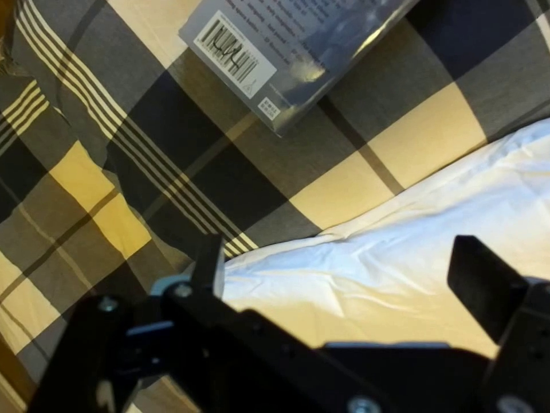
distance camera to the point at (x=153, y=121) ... 0.368 m
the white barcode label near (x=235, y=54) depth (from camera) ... 0.299 m
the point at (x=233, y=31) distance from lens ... 0.293 m
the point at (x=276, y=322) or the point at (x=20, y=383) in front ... the point at (x=276, y=322)
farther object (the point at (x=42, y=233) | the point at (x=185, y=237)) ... the point at (x=42, y=233)
